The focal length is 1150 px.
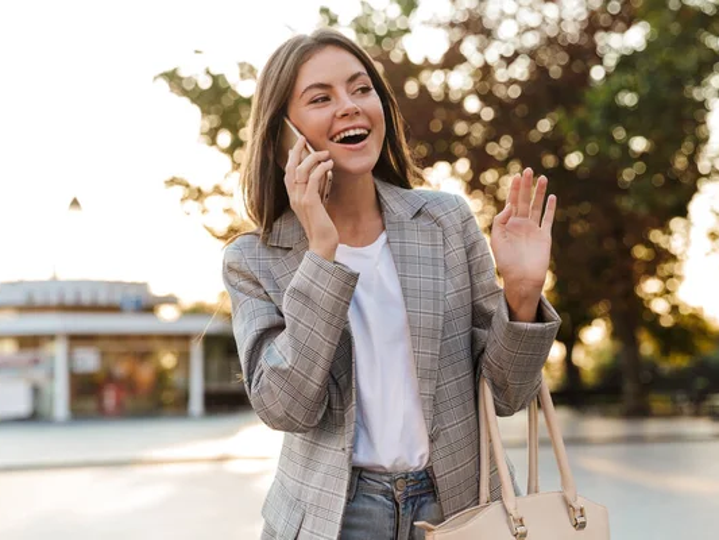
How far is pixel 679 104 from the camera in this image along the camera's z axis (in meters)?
21.4

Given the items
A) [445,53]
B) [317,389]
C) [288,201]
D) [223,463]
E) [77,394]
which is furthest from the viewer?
[77,394]

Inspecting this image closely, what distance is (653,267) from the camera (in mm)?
31091

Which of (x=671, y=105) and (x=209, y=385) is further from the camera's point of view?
(x=209, y=385)

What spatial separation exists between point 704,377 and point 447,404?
123 ft

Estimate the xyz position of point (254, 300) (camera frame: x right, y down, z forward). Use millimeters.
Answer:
(-220, 64, 2403)

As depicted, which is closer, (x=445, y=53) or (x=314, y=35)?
(x=314, y=35)

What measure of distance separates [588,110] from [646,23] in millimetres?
2038

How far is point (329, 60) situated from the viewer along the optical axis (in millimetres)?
2458

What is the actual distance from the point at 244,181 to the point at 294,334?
534 millimetres

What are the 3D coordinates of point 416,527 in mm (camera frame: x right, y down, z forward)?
(111, 505, 2253)

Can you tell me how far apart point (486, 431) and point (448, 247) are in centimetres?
41

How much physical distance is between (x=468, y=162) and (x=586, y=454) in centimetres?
907

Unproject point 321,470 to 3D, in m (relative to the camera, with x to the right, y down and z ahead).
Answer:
(-0.07, 0.39, 2.26)

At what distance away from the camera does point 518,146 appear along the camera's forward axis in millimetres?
26878

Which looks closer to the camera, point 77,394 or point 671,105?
point 671,105

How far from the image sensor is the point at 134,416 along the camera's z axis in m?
38.2

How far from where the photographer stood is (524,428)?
95.4 ft

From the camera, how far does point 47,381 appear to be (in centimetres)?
3738

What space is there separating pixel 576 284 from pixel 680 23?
1046 centimetres

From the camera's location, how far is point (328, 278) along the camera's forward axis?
2.25 m

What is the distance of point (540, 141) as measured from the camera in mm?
27527

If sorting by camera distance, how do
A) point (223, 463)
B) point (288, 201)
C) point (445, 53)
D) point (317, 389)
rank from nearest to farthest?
point (317, 389), point (288, 201), point (223, 463), point (445, 53)
